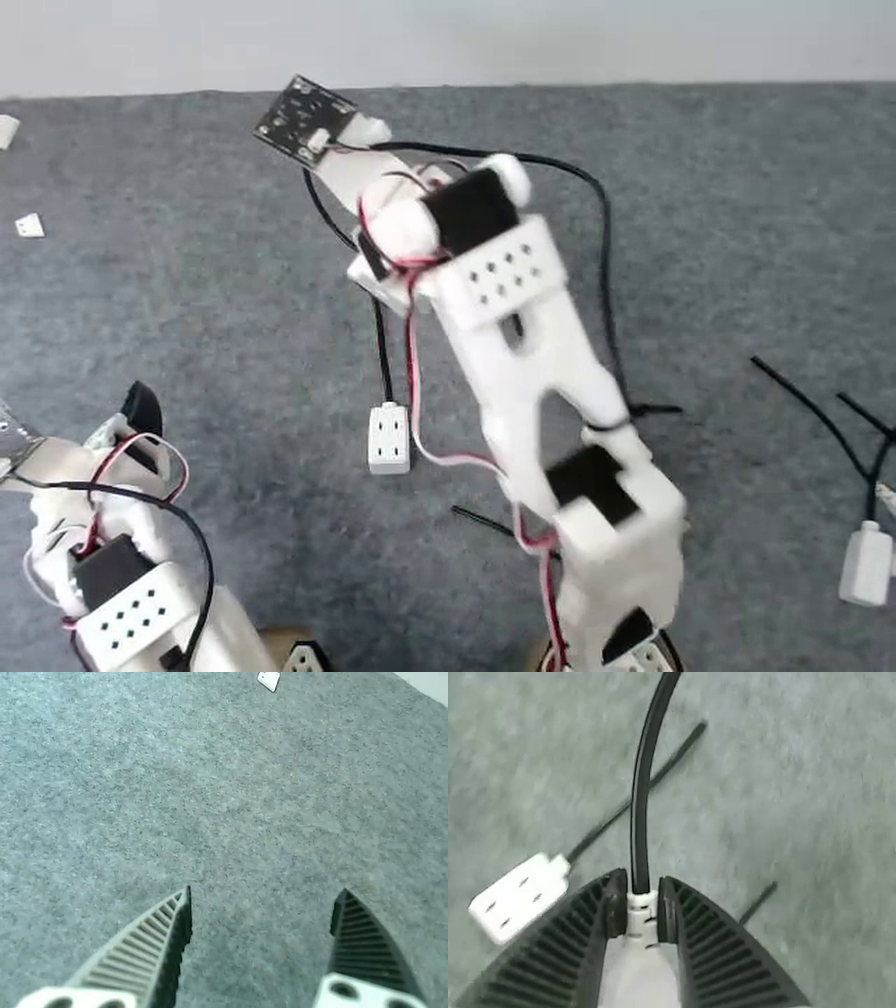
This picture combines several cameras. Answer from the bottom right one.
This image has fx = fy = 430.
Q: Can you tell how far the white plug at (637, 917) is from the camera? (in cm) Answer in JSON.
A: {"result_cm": 13}
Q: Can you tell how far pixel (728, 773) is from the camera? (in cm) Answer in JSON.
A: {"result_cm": 30}
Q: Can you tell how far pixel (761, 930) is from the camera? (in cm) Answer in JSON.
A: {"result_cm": 31}
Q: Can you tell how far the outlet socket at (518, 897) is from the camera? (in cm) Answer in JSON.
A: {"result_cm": 26}
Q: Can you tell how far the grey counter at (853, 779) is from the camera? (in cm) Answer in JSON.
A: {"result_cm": 32}
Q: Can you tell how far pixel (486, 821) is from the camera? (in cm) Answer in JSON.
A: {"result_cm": 26}
